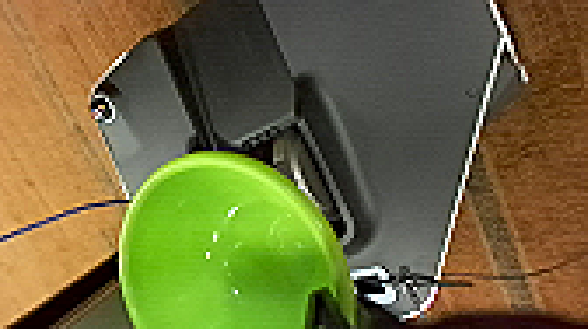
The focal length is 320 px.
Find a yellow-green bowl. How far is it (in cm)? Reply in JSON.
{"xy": [218, 253], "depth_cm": 16.2}
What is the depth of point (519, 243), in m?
0.67
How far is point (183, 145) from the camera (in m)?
0.54
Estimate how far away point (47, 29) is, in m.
0.96
